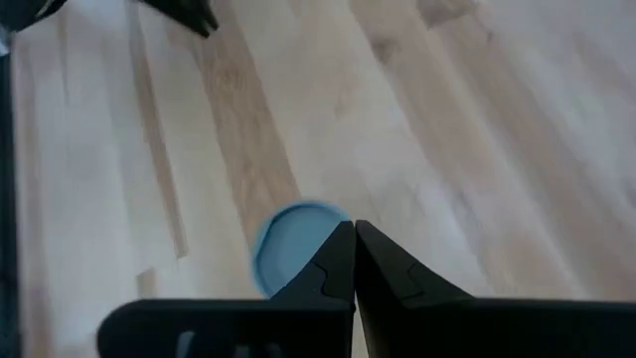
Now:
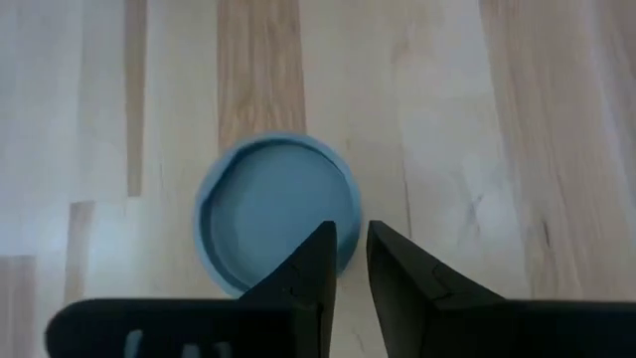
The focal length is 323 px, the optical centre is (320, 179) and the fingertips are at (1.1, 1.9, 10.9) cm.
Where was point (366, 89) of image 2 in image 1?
[325, 138]
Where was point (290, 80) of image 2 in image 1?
[274, 146]
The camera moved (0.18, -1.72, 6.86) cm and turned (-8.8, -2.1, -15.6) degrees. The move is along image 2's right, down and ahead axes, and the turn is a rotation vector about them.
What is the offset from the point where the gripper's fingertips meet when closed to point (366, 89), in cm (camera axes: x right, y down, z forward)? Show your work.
Same point in image 1: (325, 138)
Lens distortion: small
Corrected for the turn = (325, 138) rotated by (8.8, 2.1, 15.6) degrees = (355, 91)
Shift in x = 355 - 366 = -11 px
Pixels from centre = 355 - 320 = 35 px
Depth = (focal length × move right - pixels from centre × move ahead) / shift = (323 × 0.18 - 35 × 6.86) / (-11) = (58.14 - 240.1) / (-11) = -181.96 / (-11) = 16.5 cm
Right of the camera = (x - centre x) × depth / focal length = (366 - 320) × 16.5 / 323 = 2.3 cm
Down from the camera = (y - centre y) × depth / focal length = (89 - 179) × 16.5 / 323 = -4.6 cm
Offset = (right, down, depth) - fingertips = (2.3, -4.6, 16.5) - (1.1, 1.9, 10.9) = (1.2, -6.5, 5.6) cm
Is that point where the fingertips would close? no
